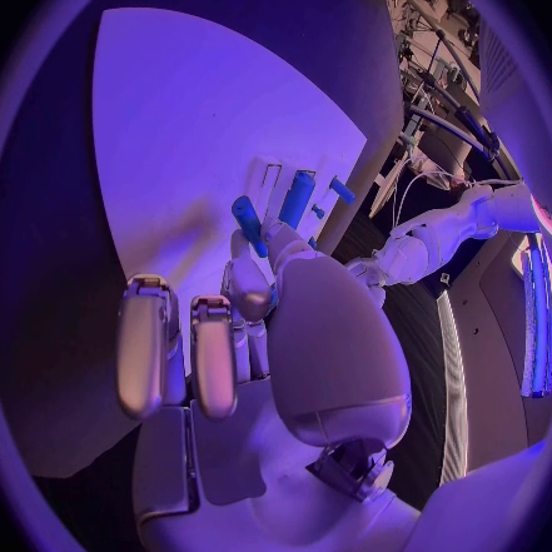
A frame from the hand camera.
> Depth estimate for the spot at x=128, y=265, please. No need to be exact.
The distance from the camera to the spot at x=128, y=265 is 9 centimetres.
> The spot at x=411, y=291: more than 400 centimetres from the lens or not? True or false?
False
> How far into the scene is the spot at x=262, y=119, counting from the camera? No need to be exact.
The z-distance from the camera to the spot at x=262, y=119 is 11 centimetres.
